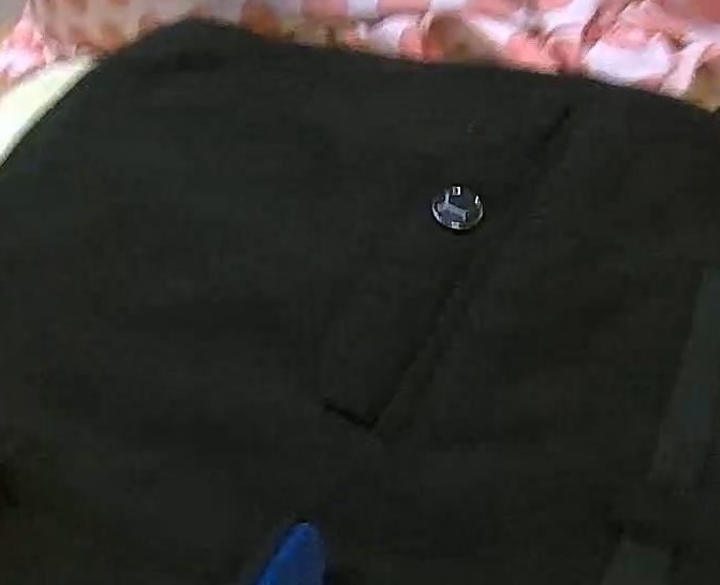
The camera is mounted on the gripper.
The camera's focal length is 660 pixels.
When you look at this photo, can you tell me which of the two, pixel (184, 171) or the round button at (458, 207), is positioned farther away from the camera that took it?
pixel (184, 171)

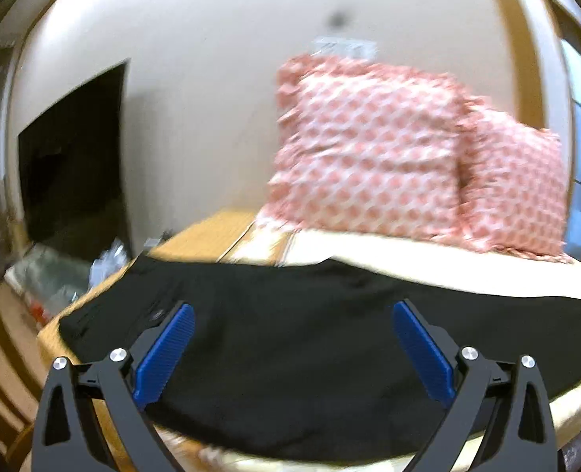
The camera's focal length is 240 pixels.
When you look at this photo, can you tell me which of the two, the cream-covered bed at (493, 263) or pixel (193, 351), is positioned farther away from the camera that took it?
the cream-covered bed at (493, 263)

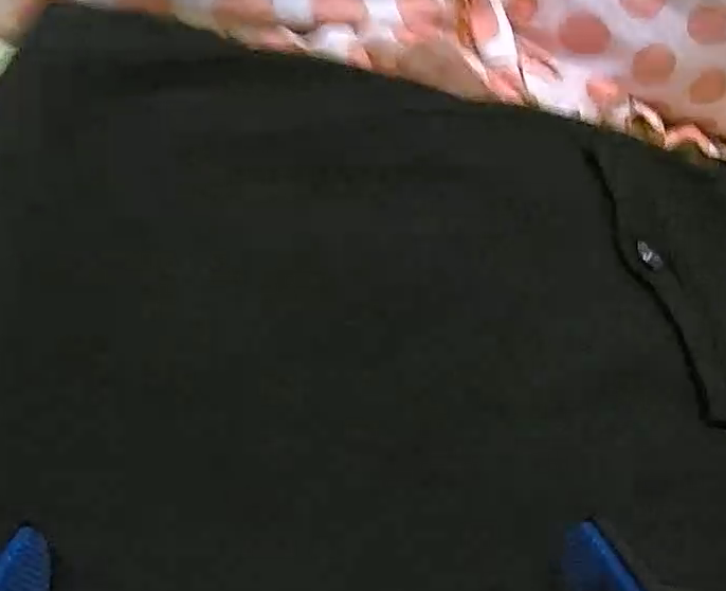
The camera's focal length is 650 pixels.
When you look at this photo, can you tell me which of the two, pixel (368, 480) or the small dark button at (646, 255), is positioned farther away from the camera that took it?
the small dark button at (646, 255)

